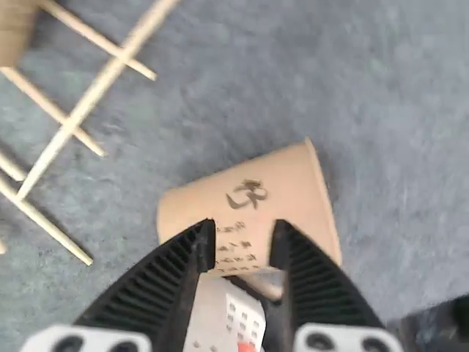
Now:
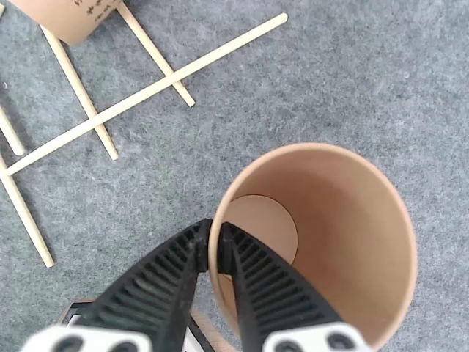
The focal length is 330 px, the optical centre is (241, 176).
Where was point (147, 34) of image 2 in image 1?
[84, 21]
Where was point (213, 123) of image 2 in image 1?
[182, 88]
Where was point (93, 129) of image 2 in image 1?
[71, 134]
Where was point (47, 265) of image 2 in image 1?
[88, 264]
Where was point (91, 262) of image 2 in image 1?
[122, 250]
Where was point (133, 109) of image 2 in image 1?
[102, 103]
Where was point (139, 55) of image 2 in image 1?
[86, 47]
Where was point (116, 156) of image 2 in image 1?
[102, 152]
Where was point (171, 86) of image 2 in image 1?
[127, 66]
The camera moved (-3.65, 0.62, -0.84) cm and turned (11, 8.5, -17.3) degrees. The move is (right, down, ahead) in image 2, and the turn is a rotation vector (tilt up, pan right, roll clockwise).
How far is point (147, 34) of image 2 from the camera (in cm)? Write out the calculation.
In image 1: (84, 21)
Lens distortion: small
Without the rotation = (84, 21) rotated by (-11, -8.5, 17.3) degrees = (81, 39)
Disparity in x = 81 - 147 = -66 px
Pixels from centre = 81 - 241 = -160 px
Depth = (focal length * move right - pixels from centre * move ahead) / disparity = (330 * (-3.65) - (-160) * (-0.84)) / (-66) = (-1204.5 - 134.4) / (-66) = -1338.9 / (-66) = 20.3 cm
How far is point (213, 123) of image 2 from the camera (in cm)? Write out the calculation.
In image 1: (182, 88)
Lens distortion: small
Without the rotation = (182, 88) rotated by (-11, -8.5, 17.3) degrees = (153, 130)
Disparity in x = 153 - 213 = -60 px
Pixels from centre = 153 - 241 = -88 px
Depth = (focal length * move right - pixels from centre * move ahead) / disparity = (330 * (-3.65) - (-88) * (-0.84)) / (-60) = (-1204.5 - 73.92) / (-60) = -1278.42 / (-60) = 21.3 cm
